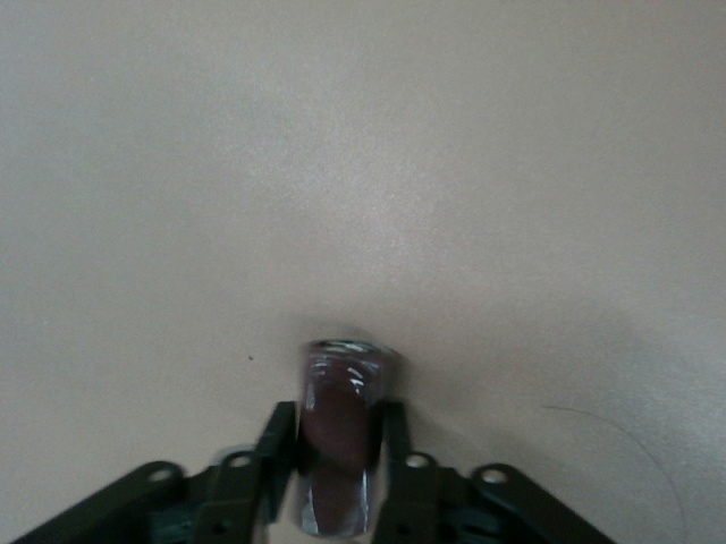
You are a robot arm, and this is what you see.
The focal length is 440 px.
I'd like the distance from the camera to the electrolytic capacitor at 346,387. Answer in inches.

5.5 in

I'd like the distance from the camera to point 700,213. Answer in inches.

5.8 in

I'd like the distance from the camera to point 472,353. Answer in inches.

6.3 in

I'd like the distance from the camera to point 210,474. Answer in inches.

4.5 in

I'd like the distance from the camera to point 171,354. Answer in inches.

7.1 in

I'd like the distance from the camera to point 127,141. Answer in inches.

7.3 in

